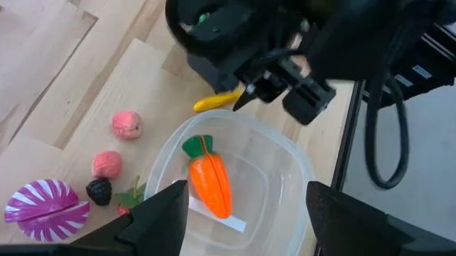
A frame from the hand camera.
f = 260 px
If the image were rotated 180 degrees in its own plane, which side of the orange carrot would the dark berry be on, right or left?
Answer: Right.
Seen from the reverse side of a transparent slide of this photo, which side of the orange carrot is the dark berry on: left or right?
Answer: Right.
